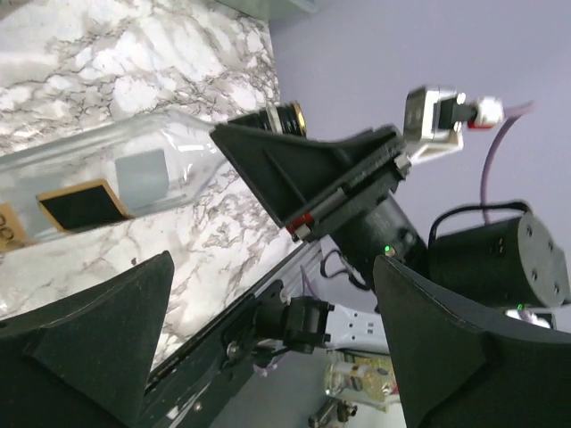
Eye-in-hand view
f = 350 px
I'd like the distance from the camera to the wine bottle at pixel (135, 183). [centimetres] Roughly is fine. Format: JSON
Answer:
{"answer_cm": 21}
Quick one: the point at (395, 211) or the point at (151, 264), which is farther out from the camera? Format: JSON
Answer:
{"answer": "point at (395, 211)"}
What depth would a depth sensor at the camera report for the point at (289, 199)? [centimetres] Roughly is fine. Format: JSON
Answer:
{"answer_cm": 24}
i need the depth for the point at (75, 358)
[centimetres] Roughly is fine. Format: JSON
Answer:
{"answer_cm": 8}
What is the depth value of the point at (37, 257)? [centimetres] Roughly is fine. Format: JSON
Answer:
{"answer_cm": 33}
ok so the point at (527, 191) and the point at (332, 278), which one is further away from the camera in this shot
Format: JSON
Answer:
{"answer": "point at (332, 278)"}
